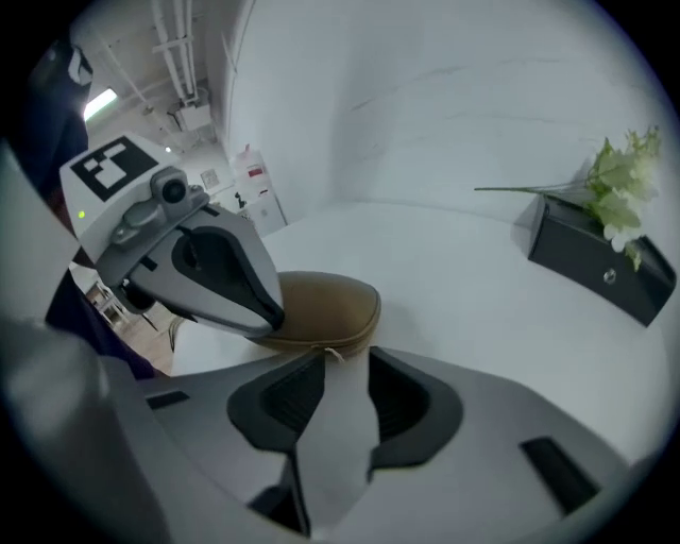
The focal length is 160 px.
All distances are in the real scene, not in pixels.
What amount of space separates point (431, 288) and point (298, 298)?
151mm

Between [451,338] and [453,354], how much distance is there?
0.052 feet

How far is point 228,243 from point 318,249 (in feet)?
0.790

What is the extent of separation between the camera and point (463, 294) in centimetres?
15.5

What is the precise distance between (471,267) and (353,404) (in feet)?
0.693

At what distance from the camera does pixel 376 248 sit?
0.284 meters

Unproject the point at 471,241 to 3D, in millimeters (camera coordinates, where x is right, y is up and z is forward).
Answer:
(213, 46, 224)

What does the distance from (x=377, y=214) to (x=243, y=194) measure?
4.667ft

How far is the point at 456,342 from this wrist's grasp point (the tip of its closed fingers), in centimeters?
11.0

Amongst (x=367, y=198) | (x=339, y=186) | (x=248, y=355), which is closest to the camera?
(x=248, y=355)

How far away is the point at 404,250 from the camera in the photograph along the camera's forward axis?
0.256 metres

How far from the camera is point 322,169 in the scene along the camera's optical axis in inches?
26.17

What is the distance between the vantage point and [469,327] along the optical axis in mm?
125

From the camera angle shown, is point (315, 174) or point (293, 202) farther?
point (293, 202)

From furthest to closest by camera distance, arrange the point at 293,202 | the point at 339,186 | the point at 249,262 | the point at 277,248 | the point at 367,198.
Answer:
the point at 293,202
the point at 339,186
the point at 367,198
the point at 277,248
the point at 249,262

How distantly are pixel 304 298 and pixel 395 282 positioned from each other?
0.401ft

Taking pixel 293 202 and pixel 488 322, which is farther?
pixel 293 202

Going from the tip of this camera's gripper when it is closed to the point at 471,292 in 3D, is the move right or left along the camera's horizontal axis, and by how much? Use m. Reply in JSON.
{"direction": "right", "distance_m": 0.153}

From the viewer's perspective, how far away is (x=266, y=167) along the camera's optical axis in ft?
4.125

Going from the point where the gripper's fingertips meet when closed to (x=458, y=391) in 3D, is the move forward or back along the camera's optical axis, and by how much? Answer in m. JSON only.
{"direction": "back", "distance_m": 0.062}

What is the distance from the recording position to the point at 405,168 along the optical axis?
38.0cm

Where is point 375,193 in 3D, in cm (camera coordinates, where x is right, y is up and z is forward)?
(11.2, 26.0, 51.8)

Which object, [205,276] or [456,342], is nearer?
[205,276]

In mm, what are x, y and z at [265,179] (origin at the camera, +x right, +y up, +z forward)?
(-719, 836, 1290)

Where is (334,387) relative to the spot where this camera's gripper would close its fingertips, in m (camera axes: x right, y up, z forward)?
(0.000, -0.048, 0.013)

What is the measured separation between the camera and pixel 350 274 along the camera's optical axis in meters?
0.242

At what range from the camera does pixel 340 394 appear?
0.113 metres
